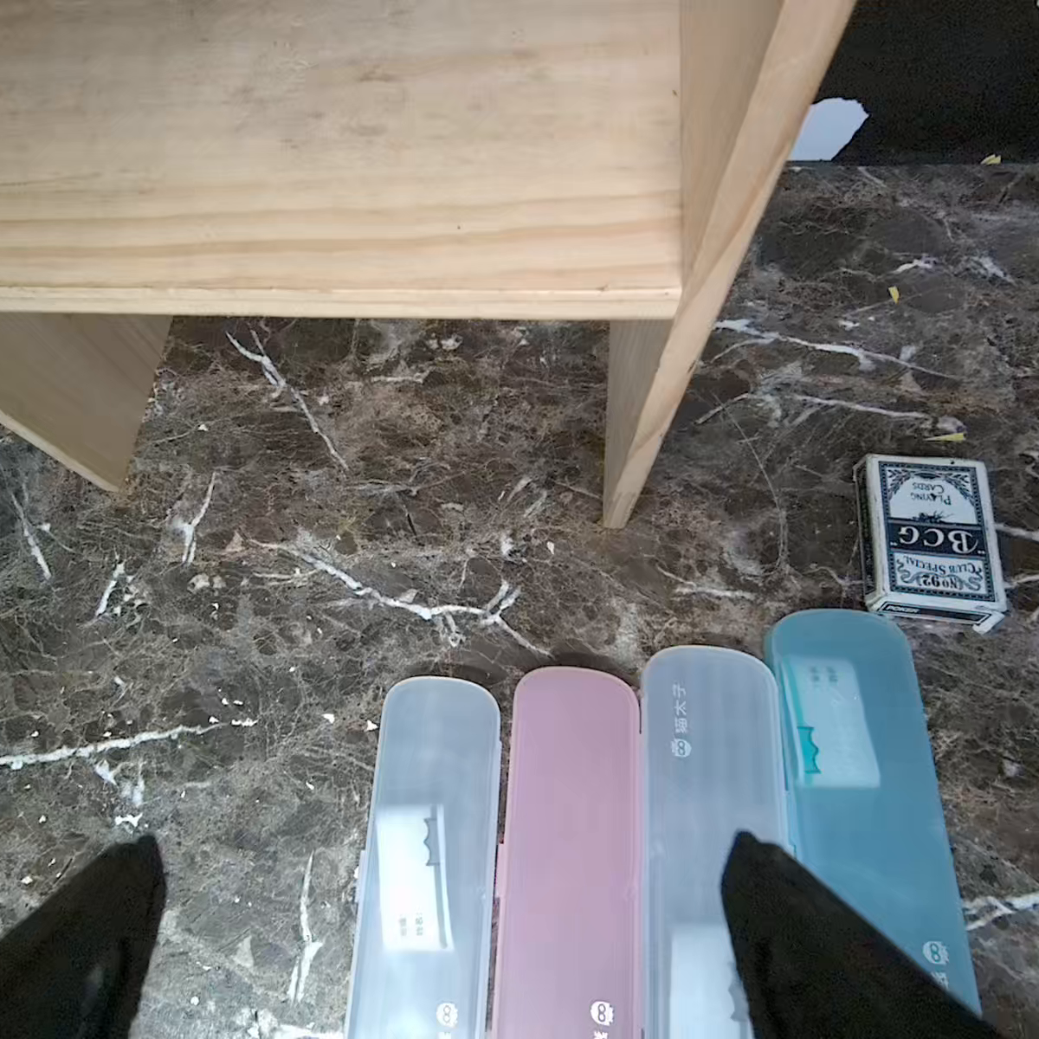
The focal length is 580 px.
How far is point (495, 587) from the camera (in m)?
0.399
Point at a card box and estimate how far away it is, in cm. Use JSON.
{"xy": [931, 539], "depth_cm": 35.1}
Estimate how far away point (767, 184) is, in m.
0.163
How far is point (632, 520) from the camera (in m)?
0.400
